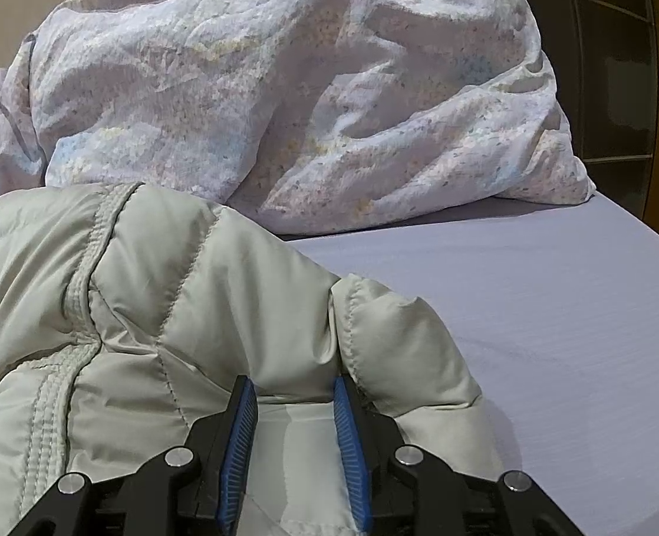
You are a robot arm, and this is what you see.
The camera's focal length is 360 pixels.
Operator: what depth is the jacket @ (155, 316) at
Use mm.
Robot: 112mm
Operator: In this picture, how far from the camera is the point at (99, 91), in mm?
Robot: 284mm
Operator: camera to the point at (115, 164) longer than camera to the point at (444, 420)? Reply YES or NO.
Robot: YES
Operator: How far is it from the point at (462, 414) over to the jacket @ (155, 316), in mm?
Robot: 108mm
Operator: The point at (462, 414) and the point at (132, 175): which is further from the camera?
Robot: The point at (132, 175)
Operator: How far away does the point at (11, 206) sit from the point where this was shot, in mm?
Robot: 123mm
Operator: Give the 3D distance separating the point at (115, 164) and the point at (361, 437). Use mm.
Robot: 327mm
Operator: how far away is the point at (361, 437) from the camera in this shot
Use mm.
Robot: 83mm
